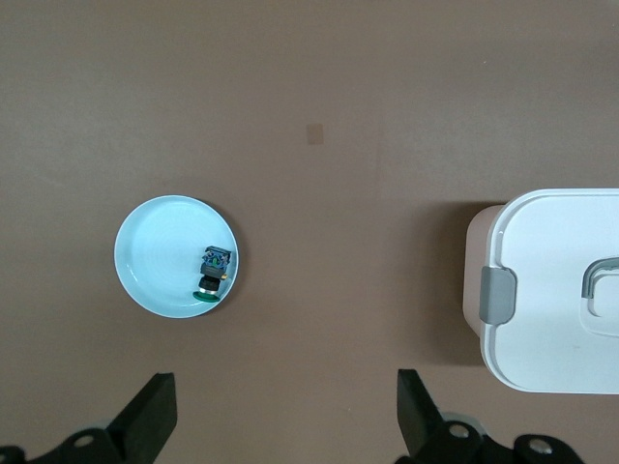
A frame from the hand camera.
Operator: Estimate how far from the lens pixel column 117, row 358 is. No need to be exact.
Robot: 0.59m
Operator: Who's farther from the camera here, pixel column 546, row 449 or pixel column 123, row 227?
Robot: pixel column 123, row 227
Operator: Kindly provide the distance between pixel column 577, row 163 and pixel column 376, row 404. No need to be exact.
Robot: 0.47m
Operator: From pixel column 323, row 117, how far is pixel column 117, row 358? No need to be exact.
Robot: 0.49m
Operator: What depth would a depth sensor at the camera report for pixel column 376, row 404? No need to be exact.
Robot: 0.59m
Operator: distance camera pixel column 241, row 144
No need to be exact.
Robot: 0.55m
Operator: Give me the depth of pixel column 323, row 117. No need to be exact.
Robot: 0.54m
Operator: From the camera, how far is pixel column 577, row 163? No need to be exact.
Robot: 0.54m
